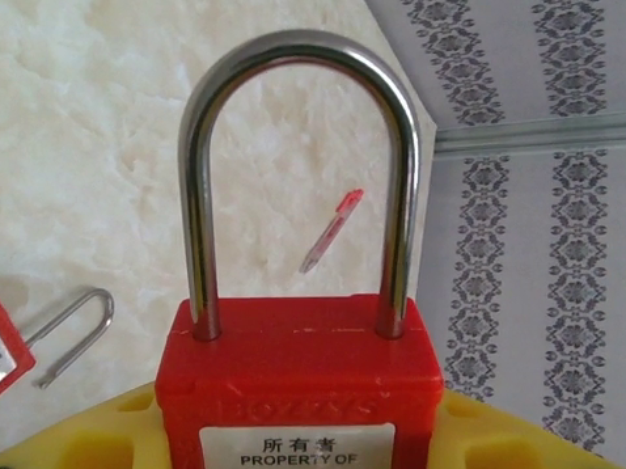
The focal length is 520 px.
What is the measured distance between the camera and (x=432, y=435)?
74 millimetres

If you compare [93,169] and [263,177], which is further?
[263,177]

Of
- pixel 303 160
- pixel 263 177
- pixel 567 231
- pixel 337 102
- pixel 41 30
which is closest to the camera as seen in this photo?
pixel 41 30

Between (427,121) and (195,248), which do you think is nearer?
(195,248)

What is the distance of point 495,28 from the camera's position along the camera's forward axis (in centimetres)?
61.9

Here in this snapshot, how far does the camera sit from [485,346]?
746mm

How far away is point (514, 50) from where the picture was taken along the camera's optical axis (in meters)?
0.653

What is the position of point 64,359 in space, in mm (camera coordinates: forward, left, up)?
(267, 131, -66)

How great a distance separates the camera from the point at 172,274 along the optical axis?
335 mm

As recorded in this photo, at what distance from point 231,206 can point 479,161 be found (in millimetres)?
572

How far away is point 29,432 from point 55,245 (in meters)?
0.094

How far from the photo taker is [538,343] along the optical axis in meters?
0.715

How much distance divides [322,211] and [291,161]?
72 mm

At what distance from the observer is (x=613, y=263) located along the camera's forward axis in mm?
704

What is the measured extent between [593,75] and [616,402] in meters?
0.416

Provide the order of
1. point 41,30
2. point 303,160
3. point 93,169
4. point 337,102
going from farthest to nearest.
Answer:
point 337,102, point 303,160, point 93,169, point 41,30

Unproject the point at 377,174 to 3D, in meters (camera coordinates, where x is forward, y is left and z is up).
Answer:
(0.630, -0.078, 0.072)

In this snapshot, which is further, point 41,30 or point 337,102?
point 337,102

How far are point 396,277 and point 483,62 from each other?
683 mm

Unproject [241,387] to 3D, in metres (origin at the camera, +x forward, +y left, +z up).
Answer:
(0.068, 0.009, -0.020)

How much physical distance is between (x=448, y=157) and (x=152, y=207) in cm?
64.8

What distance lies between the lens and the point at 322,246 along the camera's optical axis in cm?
50.2

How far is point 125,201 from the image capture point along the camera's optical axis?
300 millimetres
